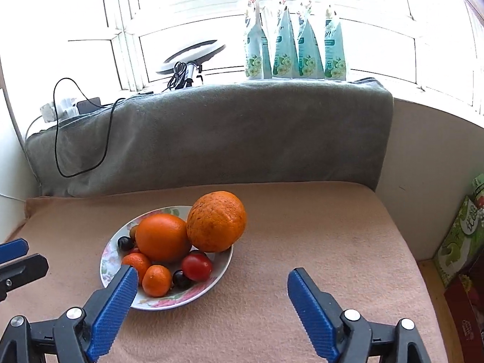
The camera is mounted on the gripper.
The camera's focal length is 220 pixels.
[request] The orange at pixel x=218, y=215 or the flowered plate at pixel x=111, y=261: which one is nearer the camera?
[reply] Looking at the orange at pixel x=218, y=215 and the flowered plate at pixel x=111, y=261, the camera sits closer to the orange.
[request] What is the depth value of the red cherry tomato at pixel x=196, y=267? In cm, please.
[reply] Relative to the camera, the red cherry tomato at pixel x=196, y=267 sits at a depth of 22.6 cm.
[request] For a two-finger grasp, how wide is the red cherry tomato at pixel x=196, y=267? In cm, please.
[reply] From the image, the width of the red cherry tomato at pixel x=196, y=267 is estimated at 3.3 cm.
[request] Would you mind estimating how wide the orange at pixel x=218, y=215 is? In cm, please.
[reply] In reality, the orange at pixel x=218, y=215 is 7.0 cm wide.
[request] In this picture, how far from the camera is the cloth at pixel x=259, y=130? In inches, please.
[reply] The cloth at pixel x=259, y=130 sits 12.6 in from the camera.
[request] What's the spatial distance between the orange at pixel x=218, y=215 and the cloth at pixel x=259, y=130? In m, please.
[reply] The vector from the orange at pixel x=218, y=215 to the cloth at pixel x=259, y=130 has a length of 0.177 m.
